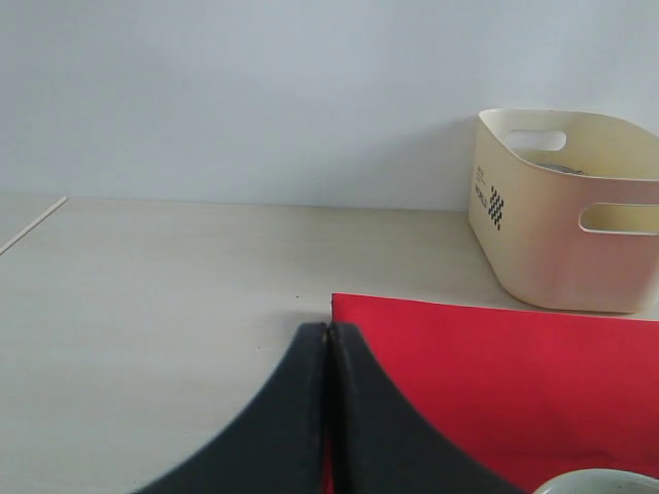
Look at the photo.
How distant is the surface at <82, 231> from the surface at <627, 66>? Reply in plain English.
About 68.2 cm.
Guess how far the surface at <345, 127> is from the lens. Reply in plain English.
65.2 cm or so.
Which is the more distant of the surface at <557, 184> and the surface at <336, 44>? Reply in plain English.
The surface at <336, 44> is the more distant one.
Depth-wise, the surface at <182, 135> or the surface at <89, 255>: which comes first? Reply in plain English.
Looks like the surface at <89, 255>.
